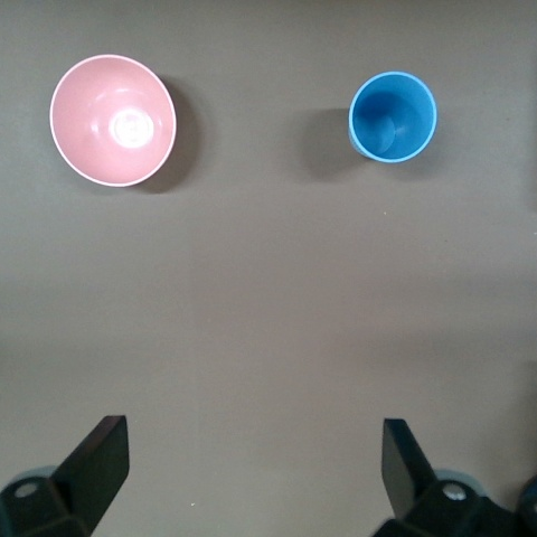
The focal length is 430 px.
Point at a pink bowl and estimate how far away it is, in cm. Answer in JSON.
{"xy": [112, 114], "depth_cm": 50.0}
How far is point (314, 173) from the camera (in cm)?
51.9
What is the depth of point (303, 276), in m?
0.541
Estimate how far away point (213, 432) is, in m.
0.579
